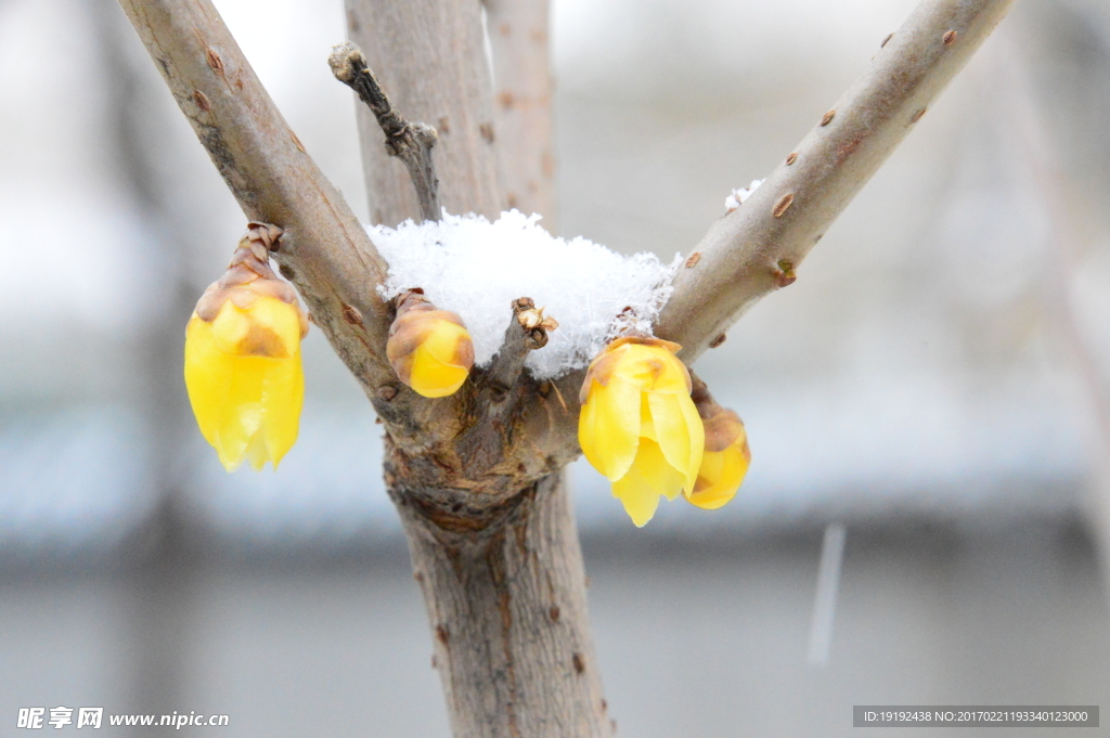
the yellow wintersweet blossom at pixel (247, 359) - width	0.3 in
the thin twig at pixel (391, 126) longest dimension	0.7 in
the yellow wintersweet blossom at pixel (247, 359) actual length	0.7 in
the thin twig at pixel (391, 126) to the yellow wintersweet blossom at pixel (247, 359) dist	1.1 in
